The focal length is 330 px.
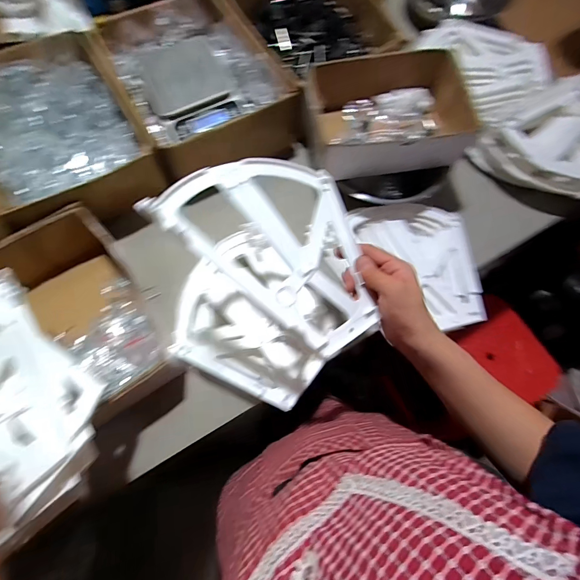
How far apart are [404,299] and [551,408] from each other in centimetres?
104.3

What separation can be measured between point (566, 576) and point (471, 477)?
0.08 m

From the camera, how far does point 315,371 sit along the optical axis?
49.2 centimetres

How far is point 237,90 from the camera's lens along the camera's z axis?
0.62 m

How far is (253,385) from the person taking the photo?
486 millimetres

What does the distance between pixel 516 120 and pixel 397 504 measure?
0.71 metres

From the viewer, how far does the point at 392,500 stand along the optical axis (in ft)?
0.79

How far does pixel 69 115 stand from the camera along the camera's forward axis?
2.023ft

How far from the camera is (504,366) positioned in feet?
3.06

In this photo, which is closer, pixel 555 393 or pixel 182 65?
pixel 182 65

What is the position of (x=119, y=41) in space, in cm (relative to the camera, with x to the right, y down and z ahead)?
(-32.3, -47.2, 64.1)

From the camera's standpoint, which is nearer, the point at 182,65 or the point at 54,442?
the point at 54,442

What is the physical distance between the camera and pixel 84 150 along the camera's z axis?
1.955ft

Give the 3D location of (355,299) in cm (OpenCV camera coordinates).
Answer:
(8.1, 1.2, 40.8)

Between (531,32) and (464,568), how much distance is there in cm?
135.4

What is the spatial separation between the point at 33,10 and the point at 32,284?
585mm

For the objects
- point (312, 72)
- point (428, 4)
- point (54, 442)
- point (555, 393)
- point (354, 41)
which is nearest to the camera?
point (54, 442)

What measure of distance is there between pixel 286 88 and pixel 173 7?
0.945 ft

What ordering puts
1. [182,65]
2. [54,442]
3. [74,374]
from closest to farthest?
1. [54,442]
2. [74,374]
3. [182,65]

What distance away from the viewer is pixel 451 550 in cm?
18.8

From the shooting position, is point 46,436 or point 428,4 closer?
point 46,436

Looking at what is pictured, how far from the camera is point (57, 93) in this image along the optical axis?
60.2 cm

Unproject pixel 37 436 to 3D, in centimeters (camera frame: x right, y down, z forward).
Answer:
(-26.5, 15.4, 34.8)
